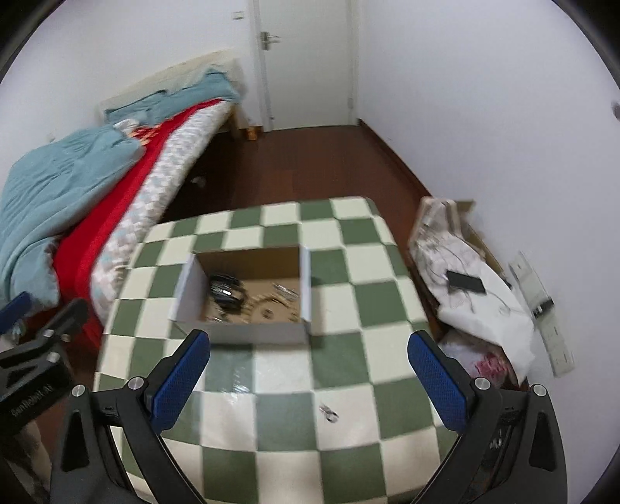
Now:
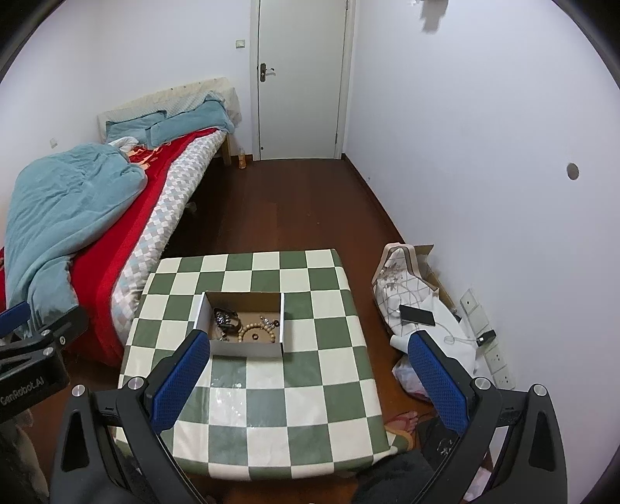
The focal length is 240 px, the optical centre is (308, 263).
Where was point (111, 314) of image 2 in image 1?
[91, 297]
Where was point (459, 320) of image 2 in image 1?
[511, 288]
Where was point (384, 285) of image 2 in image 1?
[425, 247]
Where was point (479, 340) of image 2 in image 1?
[537, 311]
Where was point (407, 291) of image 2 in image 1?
[451, 254]
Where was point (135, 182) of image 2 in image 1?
[128, 151]
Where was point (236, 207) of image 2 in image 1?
[248, 177]
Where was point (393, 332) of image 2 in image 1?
[440, 303]
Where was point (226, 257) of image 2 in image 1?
[227, 214]
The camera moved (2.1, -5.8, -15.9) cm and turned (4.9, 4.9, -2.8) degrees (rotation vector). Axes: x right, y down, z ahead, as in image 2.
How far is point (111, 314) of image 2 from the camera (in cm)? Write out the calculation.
In image 1: (91, 297)
Lens distortion: too large to triangulate
Depth: about 47.5 cm
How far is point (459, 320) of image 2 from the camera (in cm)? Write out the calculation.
In image 1: (511, 288)
Lens distortion: too large to triangulate
Depth: about 78.9 cm
